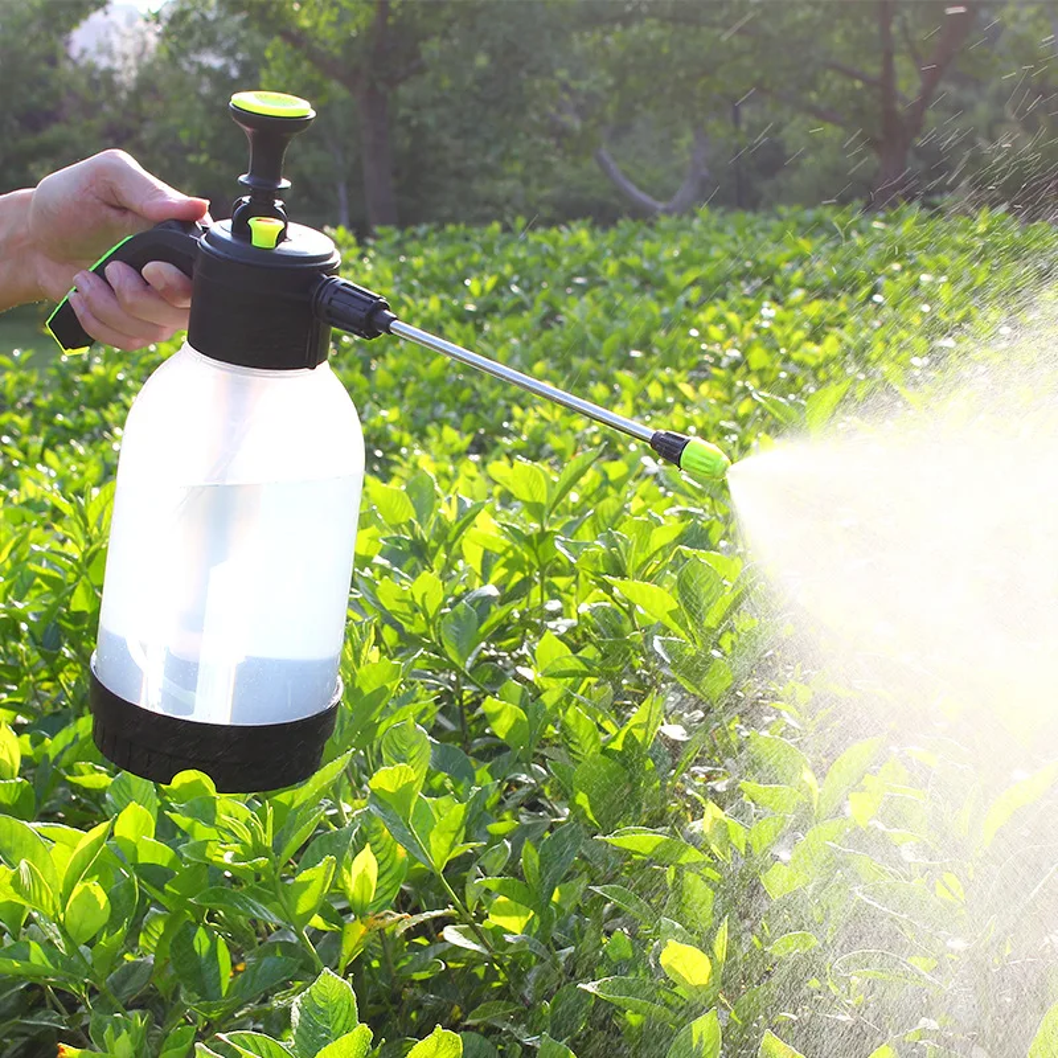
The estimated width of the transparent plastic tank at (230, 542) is 11.6 cm.
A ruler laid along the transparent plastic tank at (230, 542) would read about 16.9 cm.
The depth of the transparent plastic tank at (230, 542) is 95.5 cm.
